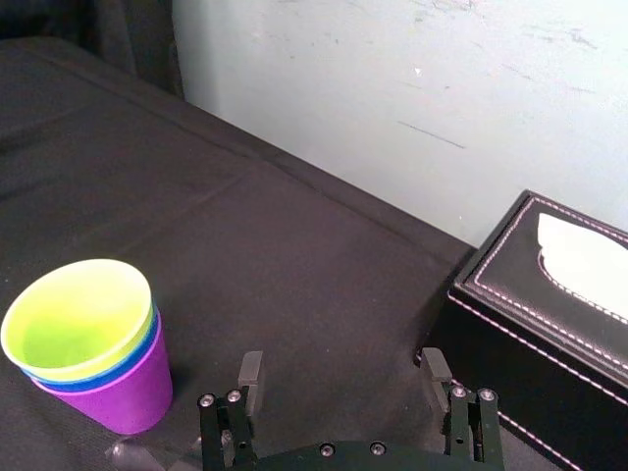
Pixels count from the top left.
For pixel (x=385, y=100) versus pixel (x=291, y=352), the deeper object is pixel (x=385, y=100).
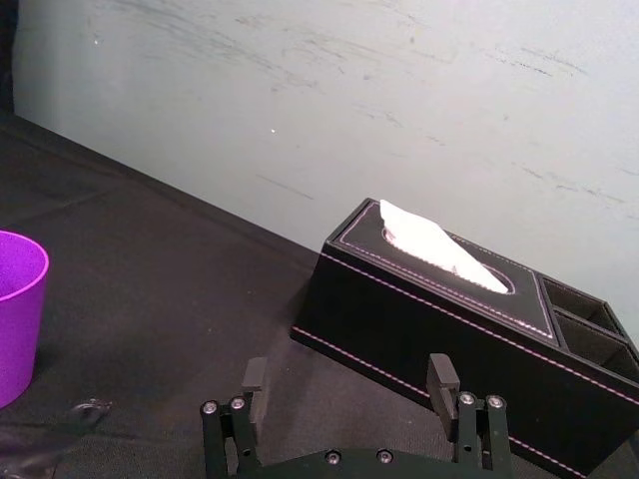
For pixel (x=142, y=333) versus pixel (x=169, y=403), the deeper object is pixel (x=142, y=333).
